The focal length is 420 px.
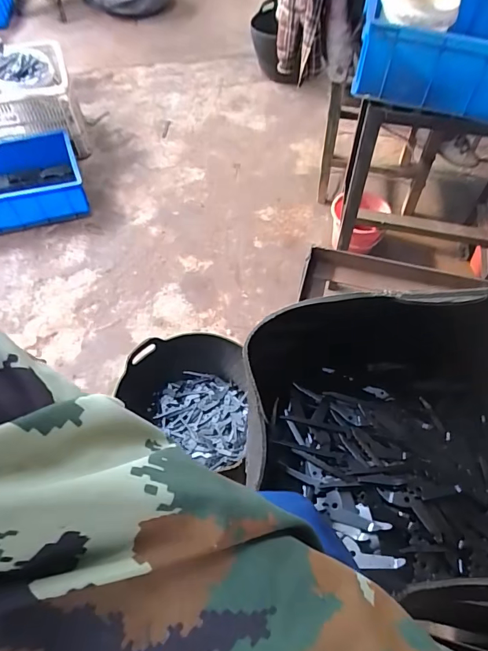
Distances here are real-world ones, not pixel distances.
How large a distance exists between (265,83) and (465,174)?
3.915ft

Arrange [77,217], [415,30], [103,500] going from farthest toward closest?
[77,217] > [415,30] > [103,500]

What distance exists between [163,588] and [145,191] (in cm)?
202.4

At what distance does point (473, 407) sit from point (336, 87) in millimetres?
1270

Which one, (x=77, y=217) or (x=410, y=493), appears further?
(x=77, y=217)

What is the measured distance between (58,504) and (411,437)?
431 millimetres

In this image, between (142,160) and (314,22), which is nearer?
(314,22)

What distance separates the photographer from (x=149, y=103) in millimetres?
2470

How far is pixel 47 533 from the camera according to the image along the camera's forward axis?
13.1 centimetres

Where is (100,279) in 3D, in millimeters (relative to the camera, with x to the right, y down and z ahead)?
(-531, -155, 1667)

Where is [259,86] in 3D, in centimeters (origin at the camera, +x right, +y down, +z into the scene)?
(10.1, -126.4, 250.9)

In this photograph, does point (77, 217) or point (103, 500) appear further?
point (77, 217)

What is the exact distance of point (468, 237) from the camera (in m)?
1.46

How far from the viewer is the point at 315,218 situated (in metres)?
1.83

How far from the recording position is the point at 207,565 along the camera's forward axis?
14.7cm

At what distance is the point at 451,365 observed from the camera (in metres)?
0.54

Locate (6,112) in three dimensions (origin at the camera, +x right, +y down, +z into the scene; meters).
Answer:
(-0.988, -0.866, 2.004)

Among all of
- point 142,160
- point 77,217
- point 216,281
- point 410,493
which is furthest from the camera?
point 142,160

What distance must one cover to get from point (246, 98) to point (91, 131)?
841mm

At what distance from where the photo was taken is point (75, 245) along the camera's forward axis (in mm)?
1801

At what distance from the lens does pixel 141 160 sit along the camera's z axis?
2196mm

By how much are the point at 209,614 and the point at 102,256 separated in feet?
5.67

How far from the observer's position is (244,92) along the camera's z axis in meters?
2.52
